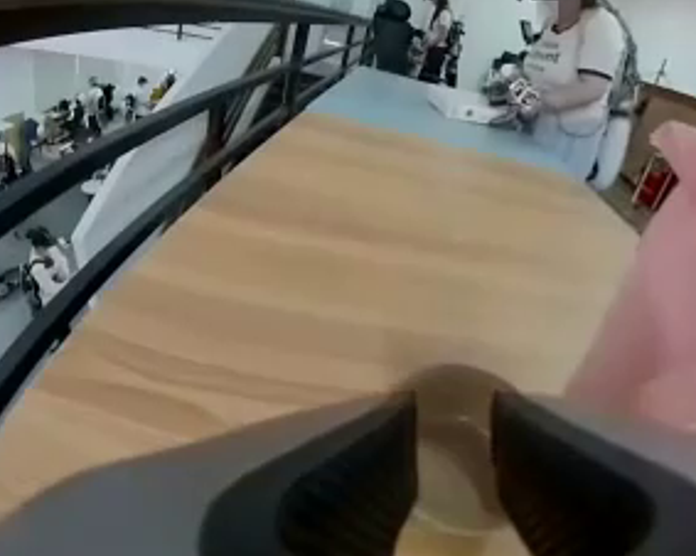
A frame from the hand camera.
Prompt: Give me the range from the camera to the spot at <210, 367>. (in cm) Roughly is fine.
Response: 30 cm.

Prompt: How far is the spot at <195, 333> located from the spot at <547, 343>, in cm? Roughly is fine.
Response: That's roughly 35 cm.

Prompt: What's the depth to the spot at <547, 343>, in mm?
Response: Its depth is about 374 mm.

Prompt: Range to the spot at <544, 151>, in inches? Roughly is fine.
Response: The spot at <544, 151> sits about 44 in away.

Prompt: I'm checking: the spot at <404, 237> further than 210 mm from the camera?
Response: Yes.

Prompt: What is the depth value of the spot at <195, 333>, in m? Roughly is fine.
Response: Looks like 0.33 m.

